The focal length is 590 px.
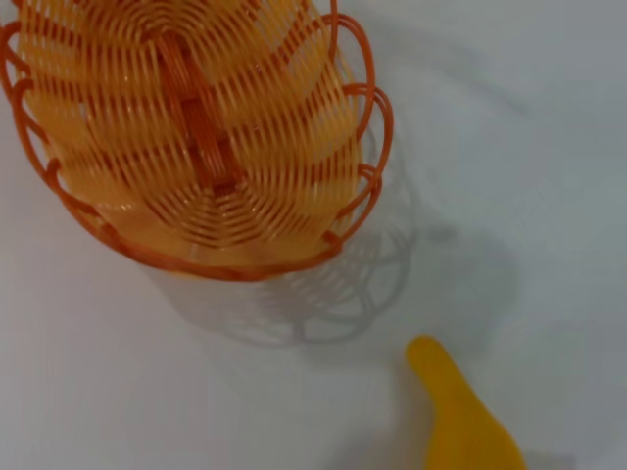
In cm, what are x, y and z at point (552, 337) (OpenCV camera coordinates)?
(9.0, 3.9, 23.3)

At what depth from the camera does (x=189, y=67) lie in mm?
244

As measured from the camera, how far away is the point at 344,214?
0.671 feet

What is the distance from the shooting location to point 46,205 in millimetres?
225

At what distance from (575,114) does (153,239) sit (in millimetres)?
199

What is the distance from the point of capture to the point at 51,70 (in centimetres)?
21.3

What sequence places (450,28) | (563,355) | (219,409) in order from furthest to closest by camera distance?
(450,28) > (563,355) > (219,409)

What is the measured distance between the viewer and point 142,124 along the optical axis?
22.9 cm

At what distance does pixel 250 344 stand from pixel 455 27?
0.181 m

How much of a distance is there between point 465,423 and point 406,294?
5.6 cm

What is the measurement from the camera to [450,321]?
229 mm

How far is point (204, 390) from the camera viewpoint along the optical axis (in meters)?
0.207

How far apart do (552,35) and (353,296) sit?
6.75 inches

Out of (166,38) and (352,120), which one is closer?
(352,120)

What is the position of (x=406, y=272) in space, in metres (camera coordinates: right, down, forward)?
(0.034, 0.014, 0.234)

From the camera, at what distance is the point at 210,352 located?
0.695 feet

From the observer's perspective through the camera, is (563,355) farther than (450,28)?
No

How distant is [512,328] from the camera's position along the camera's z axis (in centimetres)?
23.2

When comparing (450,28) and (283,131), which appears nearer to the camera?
(283,131)

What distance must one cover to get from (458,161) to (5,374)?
192 mm

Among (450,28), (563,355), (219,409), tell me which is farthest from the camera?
(450,28)

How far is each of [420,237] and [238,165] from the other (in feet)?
0.258

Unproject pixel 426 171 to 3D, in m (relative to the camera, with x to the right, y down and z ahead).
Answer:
(0.046, -0.028, 0.254)
